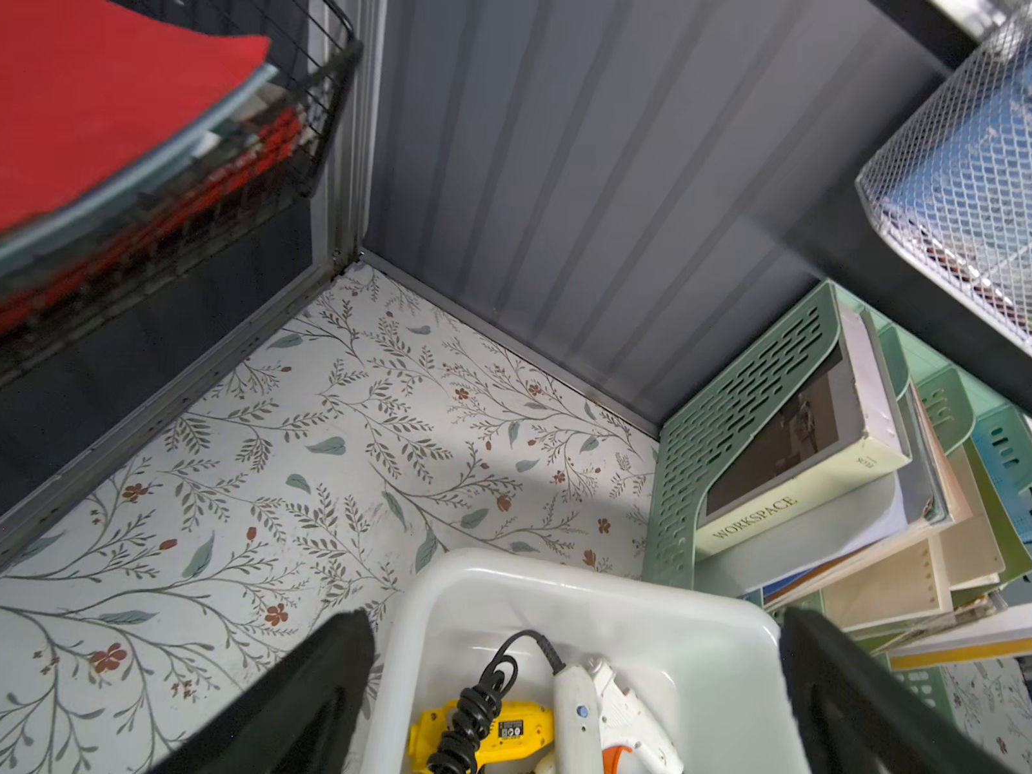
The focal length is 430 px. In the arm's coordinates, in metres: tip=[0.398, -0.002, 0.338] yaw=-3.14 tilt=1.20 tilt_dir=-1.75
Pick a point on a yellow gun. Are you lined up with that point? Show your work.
Yellow gun: at (520, 734)
Going straight down, the gripper lands at: (415, 715)
Offset right in the picture: about 0.094 m
Offset up in the picture: about -0.001 m
Picture right, in the arm's axes = (cos(yaw), sin(yaw)) = (cos(-3.14), sin(-3.14)) = (-1.000, -0.002)
Picture up, in the arm's axes = (-sin(yaw), cos(yaw)) = (0.002, -1.000)
Move = offset right * picture right + offset up * picture up = 0.094 * (-1.000, -0.002) + (-0.001) * (0.002, -1.000) = (-0.094, 0.001) m
Goal = tip + move = (0.398, -0.002) + (-0.094, 0.001) = (0.304, -0.001) m
Distance to move = sqrt((-0.094)^2 + 0.001^2) = 0.094 m
Lined up (within 0.02 m)? 0.094 >= 0.02, so no
